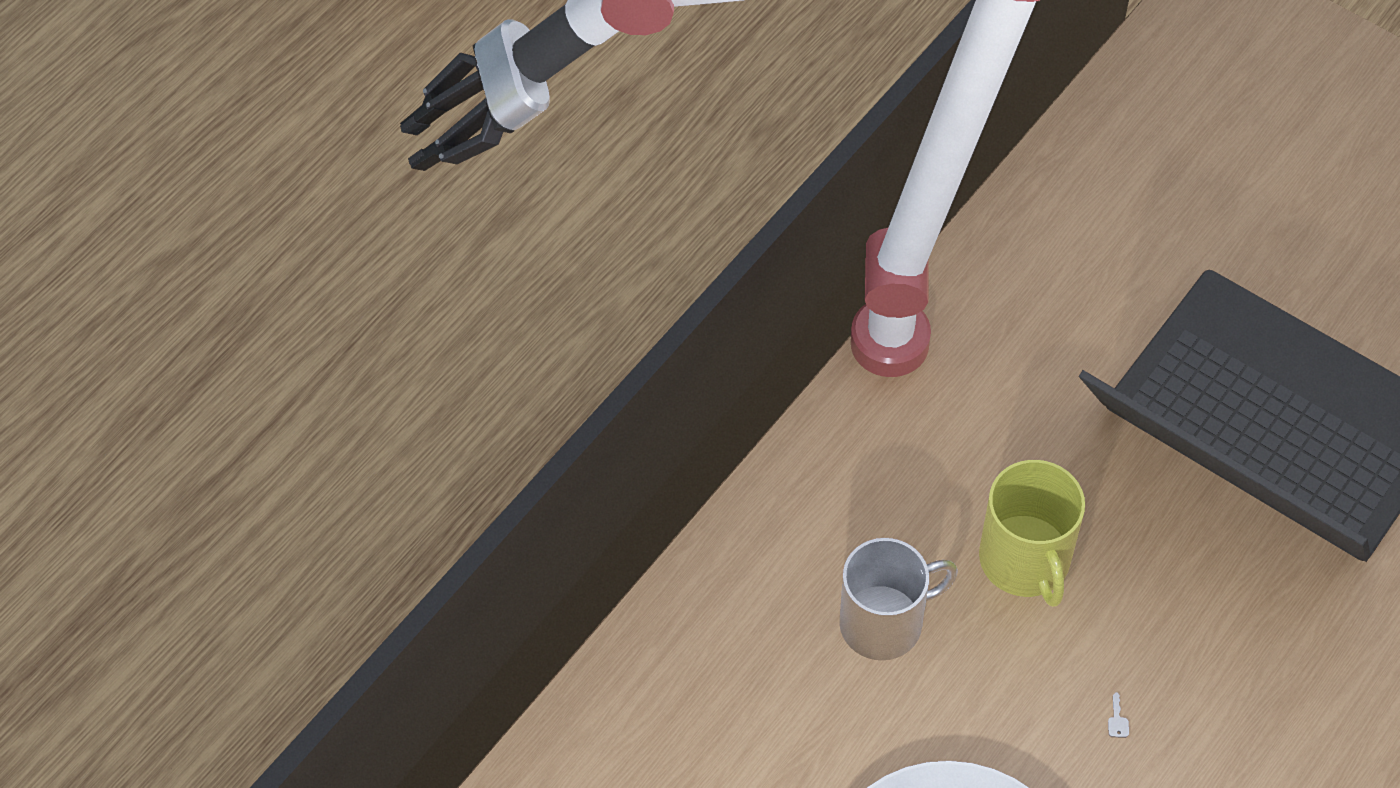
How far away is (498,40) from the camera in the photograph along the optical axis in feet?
7.033

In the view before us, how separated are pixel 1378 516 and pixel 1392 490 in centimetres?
3.5

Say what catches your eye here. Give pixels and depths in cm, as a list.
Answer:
- laptop (1271, 411): 243.6 cm
- key (1117, 721): 227.3 cm

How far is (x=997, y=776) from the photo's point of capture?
2.205 m

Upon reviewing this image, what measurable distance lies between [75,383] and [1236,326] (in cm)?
182.1

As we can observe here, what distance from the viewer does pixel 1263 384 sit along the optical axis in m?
2.452

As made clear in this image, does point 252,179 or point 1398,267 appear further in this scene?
point 252,179

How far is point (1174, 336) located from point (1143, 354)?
41mm

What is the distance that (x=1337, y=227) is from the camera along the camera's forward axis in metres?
2.567

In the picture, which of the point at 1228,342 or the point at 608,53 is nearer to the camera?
the point at 1228,342

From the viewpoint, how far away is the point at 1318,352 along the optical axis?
2472 millimetres

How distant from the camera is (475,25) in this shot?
12.681 ft

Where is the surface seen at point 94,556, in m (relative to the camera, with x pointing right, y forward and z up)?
(-0.865, 3.377, -0.232)

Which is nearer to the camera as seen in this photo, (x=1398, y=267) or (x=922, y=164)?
(x=922, y=164)

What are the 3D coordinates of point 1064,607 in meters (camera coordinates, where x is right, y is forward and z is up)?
(0.361, 2.340, -0.211)

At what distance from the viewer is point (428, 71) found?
150.31 inches

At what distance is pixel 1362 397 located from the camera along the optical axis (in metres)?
2.444

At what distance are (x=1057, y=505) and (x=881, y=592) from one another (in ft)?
0.638
